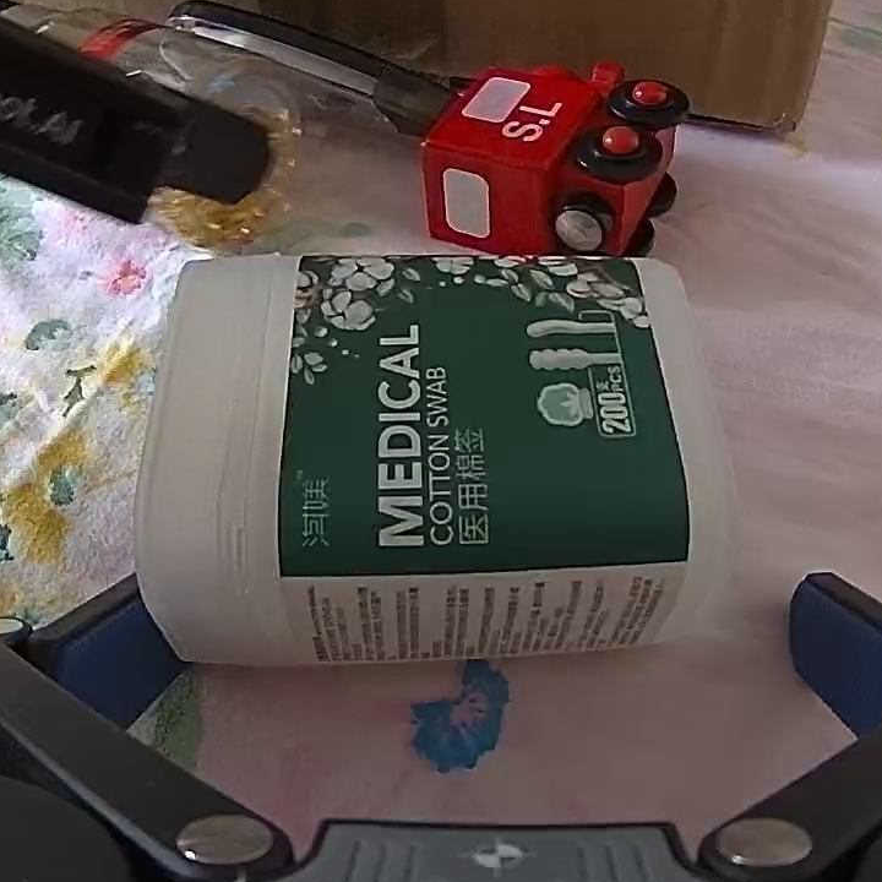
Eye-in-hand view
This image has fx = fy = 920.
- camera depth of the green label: 12.6 centimetres
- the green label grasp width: 5.4 centimetres
